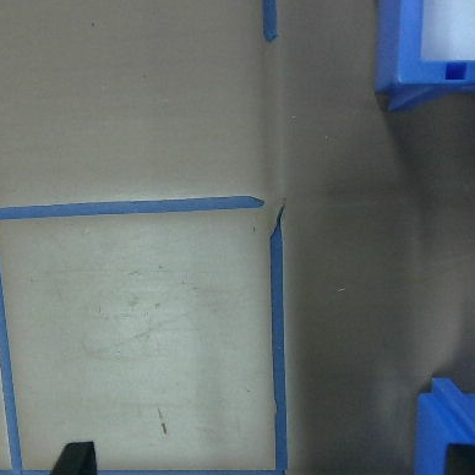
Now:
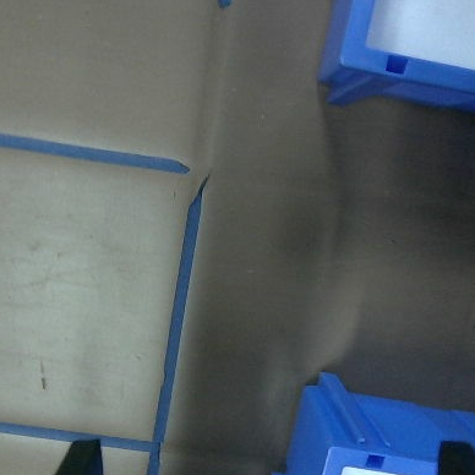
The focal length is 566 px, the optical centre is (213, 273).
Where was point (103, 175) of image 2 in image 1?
[185, 224]
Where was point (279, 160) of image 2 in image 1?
[351, 177]
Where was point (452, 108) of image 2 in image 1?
out of view
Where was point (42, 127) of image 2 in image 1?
[122, 191]
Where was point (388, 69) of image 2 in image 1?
[448, 77]
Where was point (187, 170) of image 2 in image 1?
[262, 203]
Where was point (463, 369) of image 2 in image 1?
out of view
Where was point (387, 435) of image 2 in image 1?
out of view
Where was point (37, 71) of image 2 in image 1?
[109, 141]
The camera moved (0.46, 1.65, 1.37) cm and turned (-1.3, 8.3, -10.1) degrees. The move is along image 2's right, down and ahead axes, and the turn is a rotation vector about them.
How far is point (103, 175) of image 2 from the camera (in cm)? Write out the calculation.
Same point in image 1: (185, 224)
Lens distortion: small
With the camera's turn undone = (185, 224) rotated by (1.3, -8.3, 10.1) degrees = (112, 199)
Parallax in y = 199 - 175 = 24 px
Pixels from centre = 199 - 273 = -74 px
Depth = (focal length × move down - pixels from centre × move ahead) / parallax = (566 × 1.65 - (-74) × 1.37) / 24 = (933.9 - (-101.38)) / 24 = 1035.28 / 24 = 43.1 cm
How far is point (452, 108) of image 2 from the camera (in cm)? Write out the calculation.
Same point in image 1: out of view, so can't triangulate
Depth ≈ 43.0 cm
